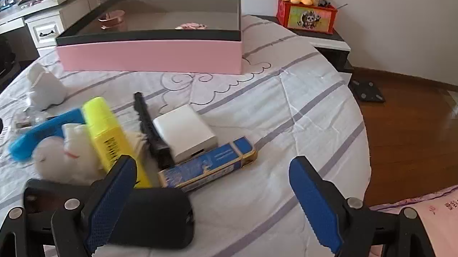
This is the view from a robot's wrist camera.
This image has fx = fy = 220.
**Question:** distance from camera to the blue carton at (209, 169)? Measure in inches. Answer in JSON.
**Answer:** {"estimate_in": 6.4}

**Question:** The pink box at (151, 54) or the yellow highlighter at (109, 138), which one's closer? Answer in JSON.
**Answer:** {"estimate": "yellow highlighter"}

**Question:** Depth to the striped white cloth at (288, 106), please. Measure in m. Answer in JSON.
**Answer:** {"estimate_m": 0.231}

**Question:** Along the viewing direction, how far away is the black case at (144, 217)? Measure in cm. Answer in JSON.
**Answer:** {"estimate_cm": 12.5}

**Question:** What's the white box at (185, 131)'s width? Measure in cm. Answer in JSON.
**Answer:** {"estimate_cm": 3.7}

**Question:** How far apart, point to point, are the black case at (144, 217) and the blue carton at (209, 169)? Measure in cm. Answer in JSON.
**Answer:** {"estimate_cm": 6.2}

